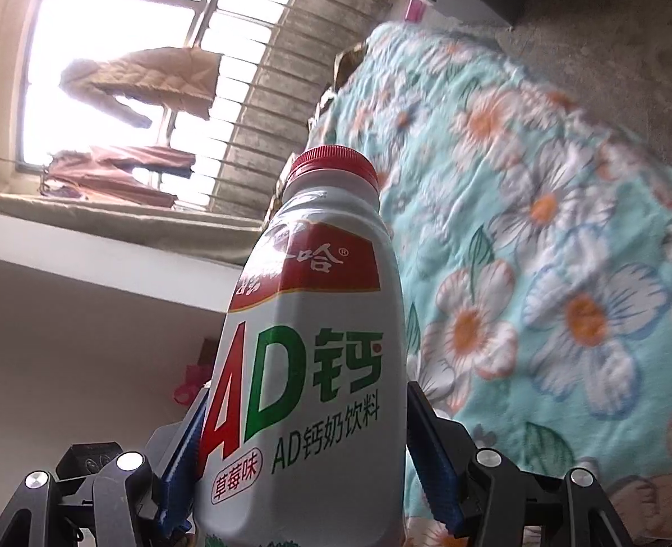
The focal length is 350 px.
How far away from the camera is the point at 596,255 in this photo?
0.357 ft

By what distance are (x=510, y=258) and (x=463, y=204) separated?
1.99 inches

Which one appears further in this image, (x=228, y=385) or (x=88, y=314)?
(x=88, y=314)

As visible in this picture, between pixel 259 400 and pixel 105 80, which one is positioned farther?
pixel 105 80

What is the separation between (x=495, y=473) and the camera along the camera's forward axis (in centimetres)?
6.6

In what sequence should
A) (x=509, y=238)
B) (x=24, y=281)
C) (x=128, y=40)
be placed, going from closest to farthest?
(x=509, y=238) → (x=24, y=281) → (x=128, y=40)

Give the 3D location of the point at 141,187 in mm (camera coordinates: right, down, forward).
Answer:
(-1077, -511, 1685)

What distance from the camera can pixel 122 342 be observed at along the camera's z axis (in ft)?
4.183

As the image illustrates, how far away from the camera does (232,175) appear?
2430 millimetres

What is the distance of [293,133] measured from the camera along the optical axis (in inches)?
90.51

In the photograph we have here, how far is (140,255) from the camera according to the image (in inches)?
51.87

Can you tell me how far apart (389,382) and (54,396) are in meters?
1.762

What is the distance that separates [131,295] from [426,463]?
134.6 cm

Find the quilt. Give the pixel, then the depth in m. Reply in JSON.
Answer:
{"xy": [563, 301], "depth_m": 0.119}

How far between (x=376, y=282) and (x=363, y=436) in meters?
0.041

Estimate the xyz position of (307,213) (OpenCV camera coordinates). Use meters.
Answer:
(-0.009, -0.018, 0.103)

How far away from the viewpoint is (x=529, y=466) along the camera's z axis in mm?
107

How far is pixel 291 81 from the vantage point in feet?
6.716
